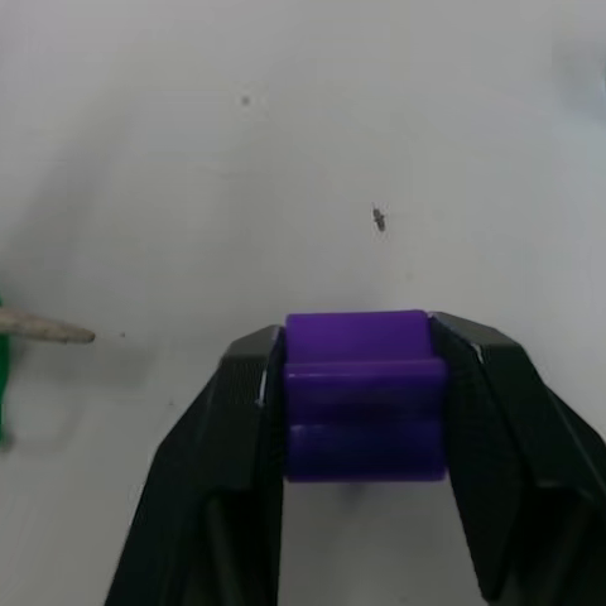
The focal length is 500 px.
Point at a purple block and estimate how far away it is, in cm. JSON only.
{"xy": [357, 393], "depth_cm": 8.1}
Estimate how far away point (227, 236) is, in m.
0.127
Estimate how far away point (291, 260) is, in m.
0.123
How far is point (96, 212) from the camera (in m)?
0.132
